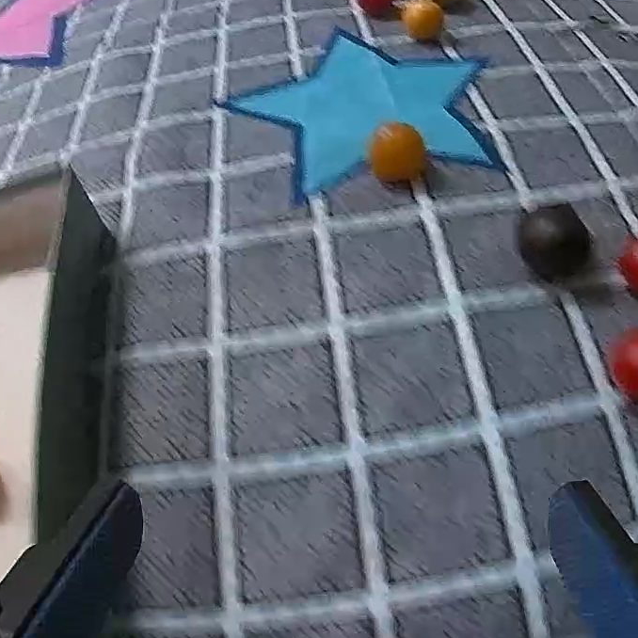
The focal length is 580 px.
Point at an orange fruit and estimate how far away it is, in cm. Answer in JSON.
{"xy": [397, 151], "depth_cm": 21.0}
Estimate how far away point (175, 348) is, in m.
0.187
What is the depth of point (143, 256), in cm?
21.0
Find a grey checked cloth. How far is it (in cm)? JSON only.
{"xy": [245, 344], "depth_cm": 18.6}
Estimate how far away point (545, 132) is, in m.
0.231
